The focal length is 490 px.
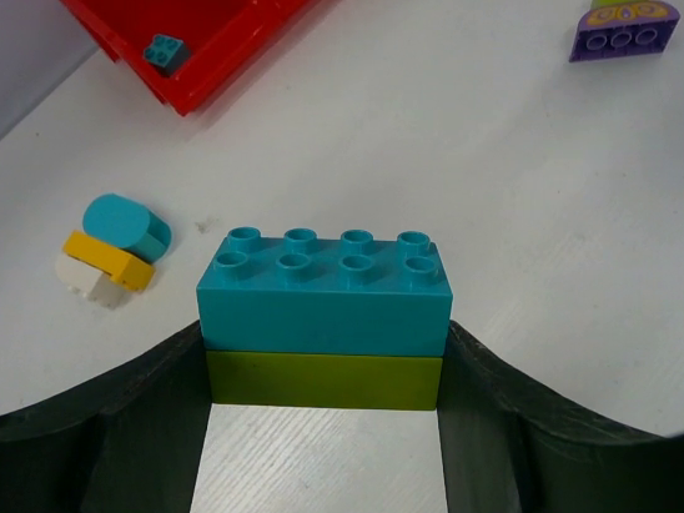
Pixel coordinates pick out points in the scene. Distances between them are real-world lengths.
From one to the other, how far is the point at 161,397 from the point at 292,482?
0.744 feet

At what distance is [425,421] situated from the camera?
295 millimetres

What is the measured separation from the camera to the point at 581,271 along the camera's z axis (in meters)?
0.308

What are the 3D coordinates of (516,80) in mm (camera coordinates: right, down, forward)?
(132, -133, 375)

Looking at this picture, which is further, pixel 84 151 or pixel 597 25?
pixel 84 151

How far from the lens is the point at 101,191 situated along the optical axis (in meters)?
0.428

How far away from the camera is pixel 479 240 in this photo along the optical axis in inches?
13.07

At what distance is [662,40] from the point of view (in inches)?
13.80

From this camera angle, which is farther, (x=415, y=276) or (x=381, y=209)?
(x=381, y=209)

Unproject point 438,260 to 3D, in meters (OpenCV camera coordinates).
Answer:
(0.026, 0.001, 0.133)

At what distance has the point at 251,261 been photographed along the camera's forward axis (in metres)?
0.126

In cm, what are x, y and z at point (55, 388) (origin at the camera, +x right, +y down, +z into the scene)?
(-21.8, 10.1, 36.2)

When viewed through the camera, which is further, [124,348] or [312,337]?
[124,348]

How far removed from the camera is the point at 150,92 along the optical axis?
1.513 ft

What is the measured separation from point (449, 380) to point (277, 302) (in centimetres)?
4.6

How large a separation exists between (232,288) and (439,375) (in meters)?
0.058

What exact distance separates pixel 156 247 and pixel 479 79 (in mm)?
283

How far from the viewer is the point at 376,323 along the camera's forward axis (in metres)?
0.120

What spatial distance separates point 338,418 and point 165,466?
0.216 metres

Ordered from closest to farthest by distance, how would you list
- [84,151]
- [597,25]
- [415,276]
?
[415,276]
[597,25]
[84,151]

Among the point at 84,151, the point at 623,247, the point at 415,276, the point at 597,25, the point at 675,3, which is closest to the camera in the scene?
the point at 415,276

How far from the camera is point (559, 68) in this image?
37.0cm

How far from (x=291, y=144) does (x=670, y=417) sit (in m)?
0.318
